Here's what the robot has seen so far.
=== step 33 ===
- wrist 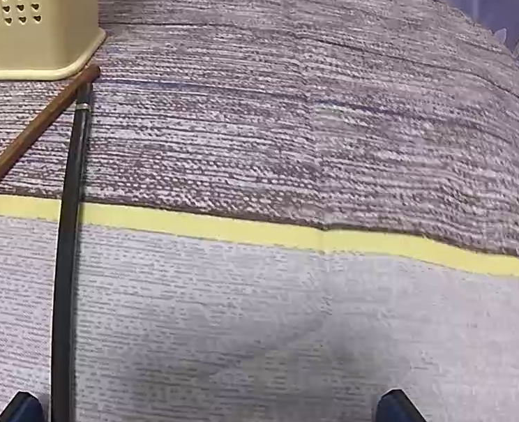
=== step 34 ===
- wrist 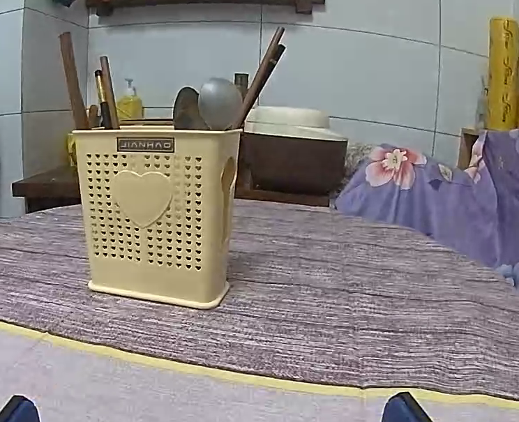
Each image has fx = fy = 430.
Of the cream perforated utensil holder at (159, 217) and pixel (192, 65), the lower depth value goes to the cream perforated utensil holder at (159, 217).
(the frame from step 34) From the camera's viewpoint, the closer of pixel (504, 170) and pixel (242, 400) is pixel (242, 400).
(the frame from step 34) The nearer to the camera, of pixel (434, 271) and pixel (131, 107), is pixel (434, 271).
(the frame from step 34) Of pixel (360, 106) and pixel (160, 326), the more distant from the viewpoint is pixel (360, 106).
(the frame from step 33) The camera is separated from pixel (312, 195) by 0.171m.
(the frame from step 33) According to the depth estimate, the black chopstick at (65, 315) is 0.121m from the camera.
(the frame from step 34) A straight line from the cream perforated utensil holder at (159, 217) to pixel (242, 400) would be 0.174m long.
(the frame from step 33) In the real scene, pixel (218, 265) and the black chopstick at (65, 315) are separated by 0.053m, point to point.
